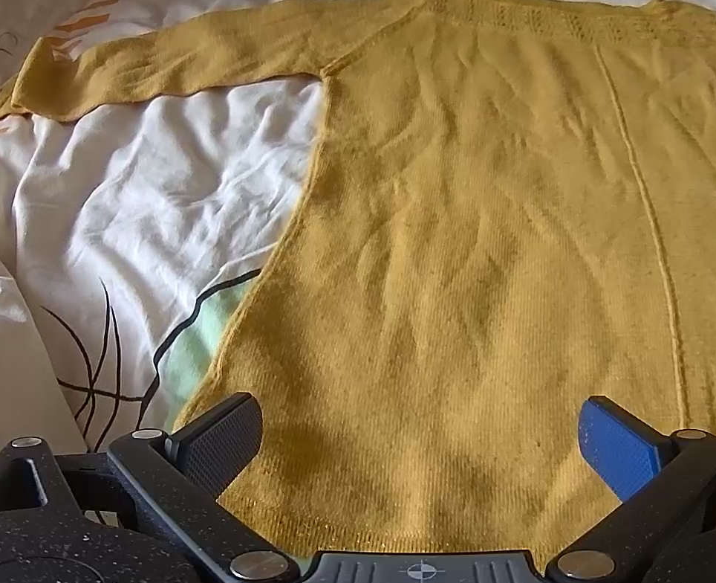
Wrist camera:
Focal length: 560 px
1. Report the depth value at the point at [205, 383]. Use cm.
Around 23.4 cm.
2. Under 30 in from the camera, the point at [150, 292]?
Yes
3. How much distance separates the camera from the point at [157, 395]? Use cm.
Roughly 24.4 cm.
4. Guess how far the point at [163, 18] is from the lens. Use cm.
It's roughly 47.3 cm from the lens.
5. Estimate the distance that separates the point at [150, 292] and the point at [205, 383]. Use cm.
The distance is about 6.8 cm.
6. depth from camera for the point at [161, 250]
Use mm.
It's about 288 mm away.
